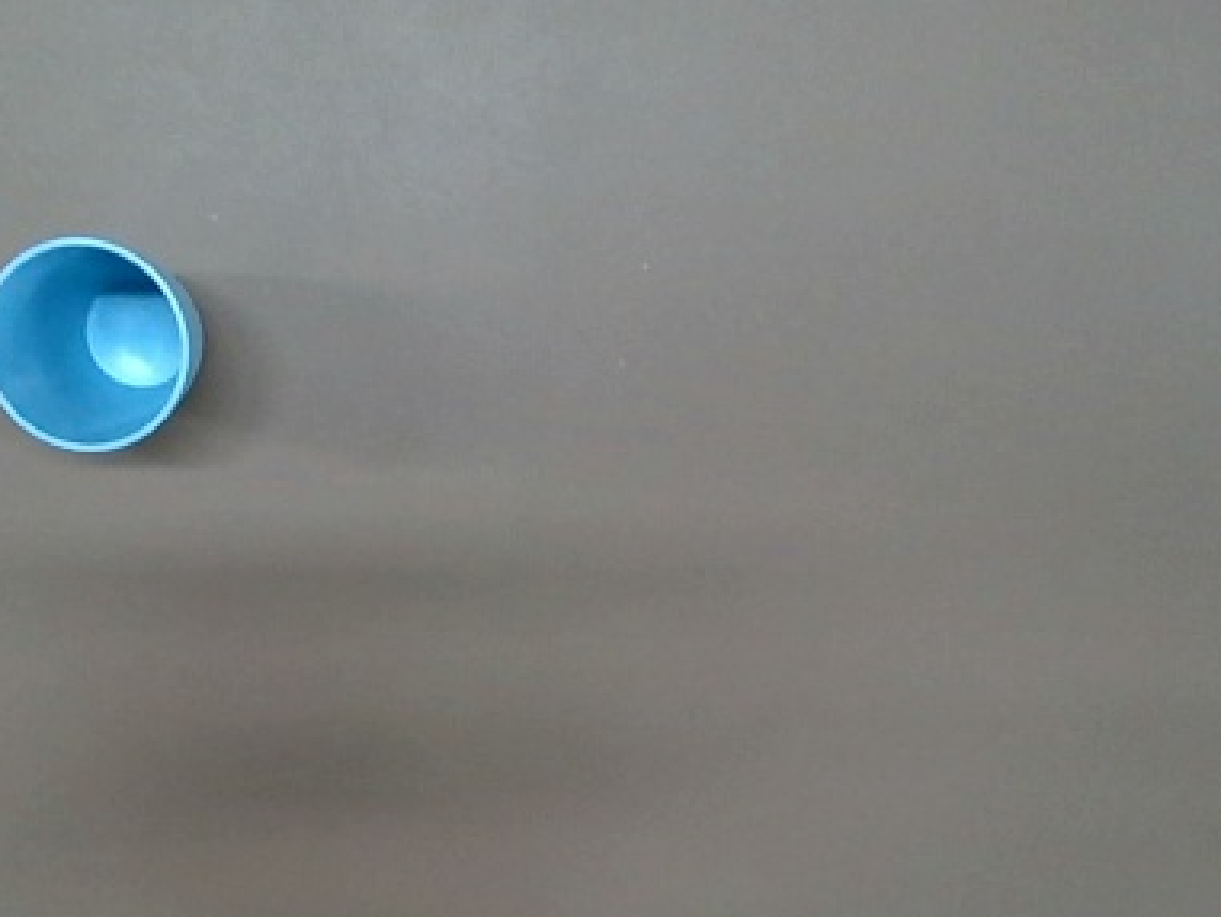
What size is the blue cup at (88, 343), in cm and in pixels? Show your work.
Actual span ~ 8.8 cm
Opposite edges: (8, 263), (162, 417)
Apparent span = sqrt((162 - 8)**2 + (417 - 263)**2) = 218 px
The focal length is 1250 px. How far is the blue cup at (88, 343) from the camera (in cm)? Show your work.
Distance = focal length * actual span / apparent span = 1250 * 8.8 / 218 = 50.5 cm
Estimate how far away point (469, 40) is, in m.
0.532
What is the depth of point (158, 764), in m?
0.626
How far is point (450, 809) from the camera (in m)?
0.642
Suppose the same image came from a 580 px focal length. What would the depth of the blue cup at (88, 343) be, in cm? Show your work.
Distance = focal length * actual span / apparent span = 580 * 8.8 / 218 = 23.4 cm
